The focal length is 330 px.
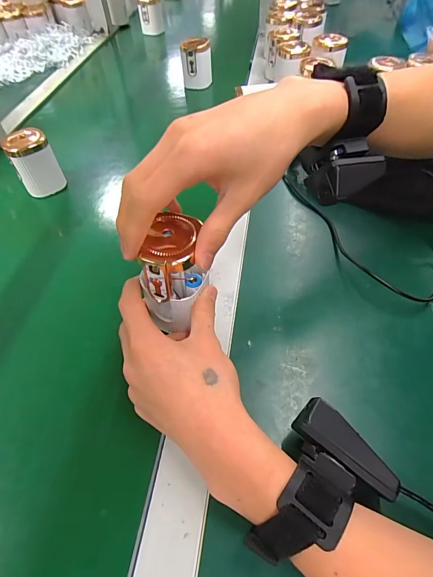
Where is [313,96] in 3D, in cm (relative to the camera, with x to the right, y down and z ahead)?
(6.5, -12.8, 22.6)

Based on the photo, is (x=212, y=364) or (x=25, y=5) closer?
(x=212, y=364)

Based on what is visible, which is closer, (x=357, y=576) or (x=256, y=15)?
(x=357, y=576)

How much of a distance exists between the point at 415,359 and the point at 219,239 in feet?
0.699

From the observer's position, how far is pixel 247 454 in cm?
19.6

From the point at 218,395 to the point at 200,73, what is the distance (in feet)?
2.174

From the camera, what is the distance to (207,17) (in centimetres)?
126.8

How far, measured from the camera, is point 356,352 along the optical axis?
0.306 metres

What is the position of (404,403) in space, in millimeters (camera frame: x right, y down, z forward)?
(158, 97, 277)

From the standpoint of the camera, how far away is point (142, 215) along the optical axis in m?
0.222

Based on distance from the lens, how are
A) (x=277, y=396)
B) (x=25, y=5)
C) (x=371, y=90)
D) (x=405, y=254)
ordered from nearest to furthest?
(x=371, y=90) → (x=277, y=396) → (x=405, y=254) → (x=25, y=5)

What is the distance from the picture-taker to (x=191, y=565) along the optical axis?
214mm

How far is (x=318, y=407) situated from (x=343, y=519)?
0.066 meters

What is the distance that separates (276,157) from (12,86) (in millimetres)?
790

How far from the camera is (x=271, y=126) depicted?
0.216 meters

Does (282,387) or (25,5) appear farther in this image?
(25,5)

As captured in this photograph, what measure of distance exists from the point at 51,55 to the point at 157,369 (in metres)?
0.893

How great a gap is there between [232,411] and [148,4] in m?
1.018

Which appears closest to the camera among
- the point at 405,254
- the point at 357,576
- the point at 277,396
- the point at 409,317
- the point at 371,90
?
the point at 357,576

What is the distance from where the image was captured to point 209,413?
0.685 ft

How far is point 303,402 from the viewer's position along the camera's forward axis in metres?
0.278

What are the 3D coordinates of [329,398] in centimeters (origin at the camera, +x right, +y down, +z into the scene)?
(9.5, 9.3, 27.8)

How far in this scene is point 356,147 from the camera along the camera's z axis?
0.864 ft
